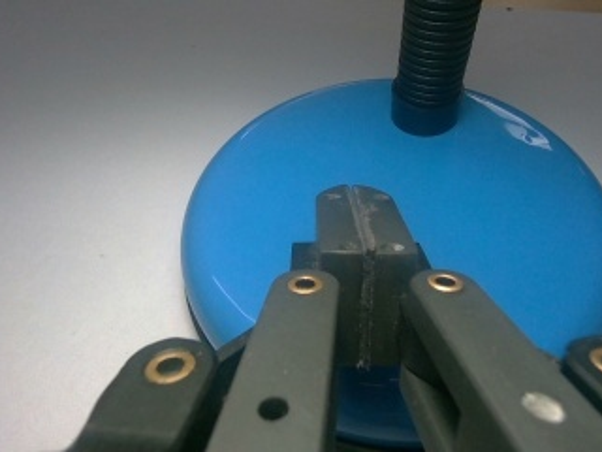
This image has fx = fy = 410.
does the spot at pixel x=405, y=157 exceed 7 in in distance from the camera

No

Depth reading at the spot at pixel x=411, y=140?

About 5.6 in

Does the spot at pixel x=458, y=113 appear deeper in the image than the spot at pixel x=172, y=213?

No

